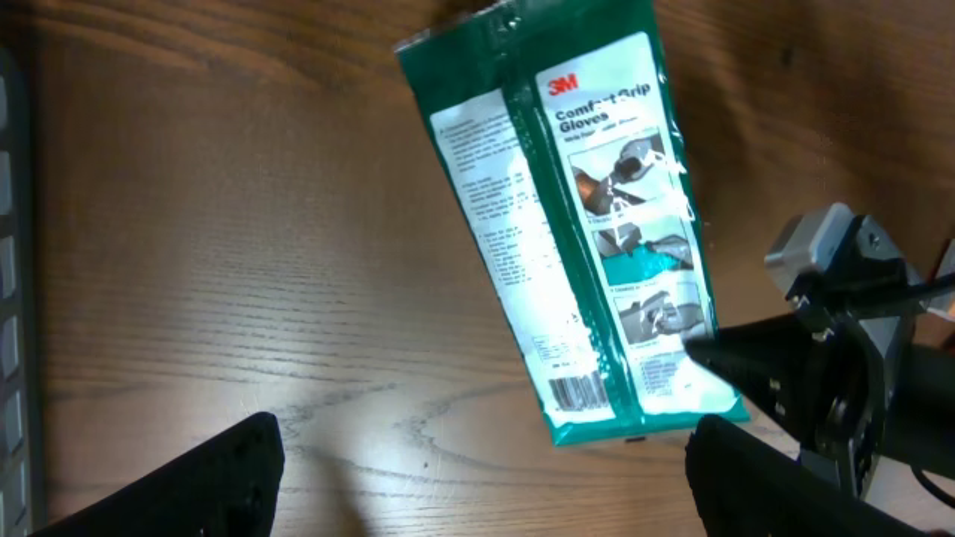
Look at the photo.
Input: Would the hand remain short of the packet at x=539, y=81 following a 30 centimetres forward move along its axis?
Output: No
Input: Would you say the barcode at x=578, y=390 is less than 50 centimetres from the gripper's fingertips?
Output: Yes
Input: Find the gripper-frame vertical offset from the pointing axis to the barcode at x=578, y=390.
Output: Down 15.0 centimetres
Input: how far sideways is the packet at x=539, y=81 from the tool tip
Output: Right 1 inch
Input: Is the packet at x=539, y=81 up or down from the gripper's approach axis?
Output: Up
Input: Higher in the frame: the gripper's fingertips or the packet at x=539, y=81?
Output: The packet at x=539, y=81
